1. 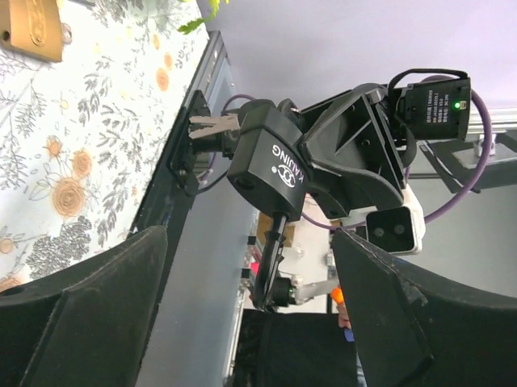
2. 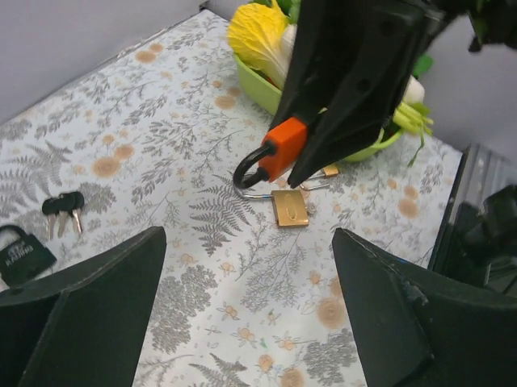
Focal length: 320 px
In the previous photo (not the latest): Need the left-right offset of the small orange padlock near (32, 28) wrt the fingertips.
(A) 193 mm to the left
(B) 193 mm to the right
A

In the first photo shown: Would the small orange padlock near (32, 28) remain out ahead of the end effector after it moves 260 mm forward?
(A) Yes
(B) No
B

